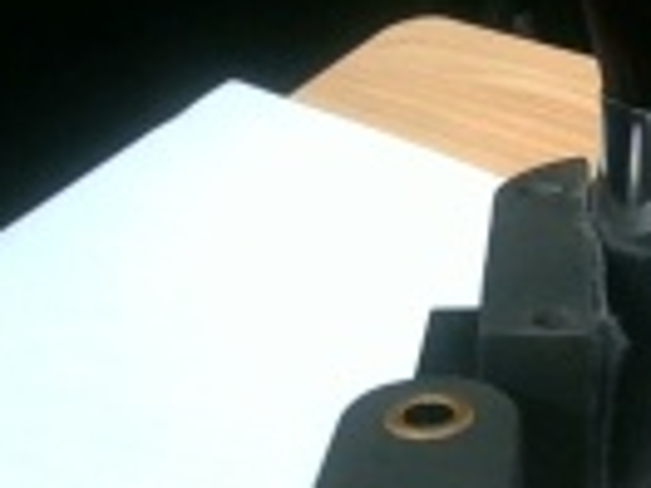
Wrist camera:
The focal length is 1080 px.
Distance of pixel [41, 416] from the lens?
About 37.6 cm.
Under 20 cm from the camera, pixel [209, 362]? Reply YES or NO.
NO
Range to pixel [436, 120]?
That's 46.8 cm.
